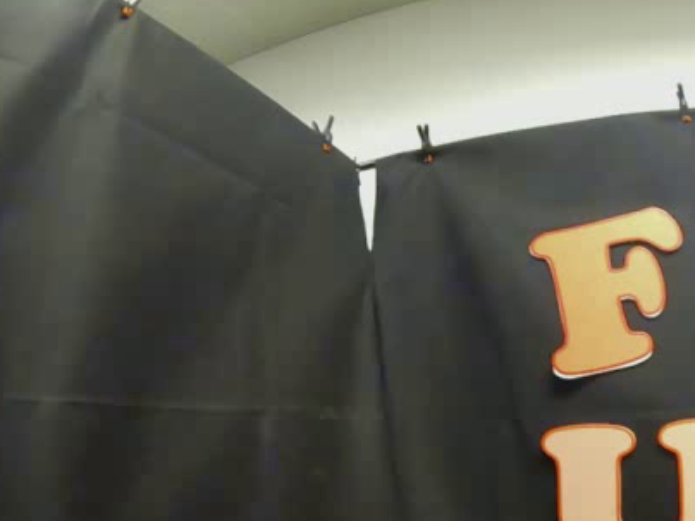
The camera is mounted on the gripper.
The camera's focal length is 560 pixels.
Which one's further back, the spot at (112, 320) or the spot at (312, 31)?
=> the spot at (312, 31)
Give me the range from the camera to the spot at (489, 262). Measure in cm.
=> approx. 105.0 cm
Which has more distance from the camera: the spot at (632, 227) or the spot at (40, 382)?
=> the spot at (632, 227)
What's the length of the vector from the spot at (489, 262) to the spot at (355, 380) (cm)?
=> approx. 36.7 cm
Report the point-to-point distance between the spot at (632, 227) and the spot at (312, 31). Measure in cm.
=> approx. 211.6 cm
